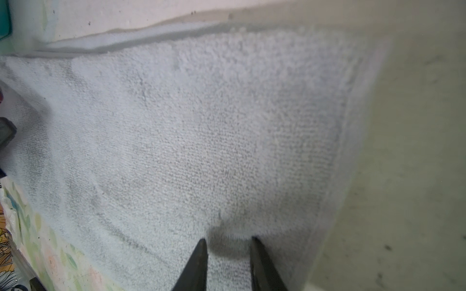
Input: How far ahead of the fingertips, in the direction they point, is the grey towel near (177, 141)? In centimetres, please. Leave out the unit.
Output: 2.5
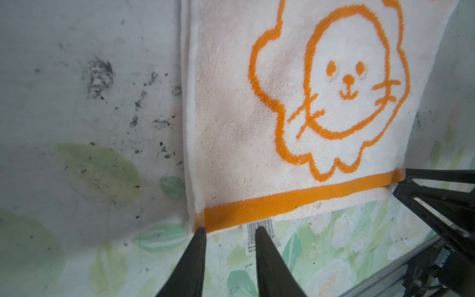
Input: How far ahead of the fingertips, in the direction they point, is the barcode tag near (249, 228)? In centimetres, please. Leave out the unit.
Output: 3.1
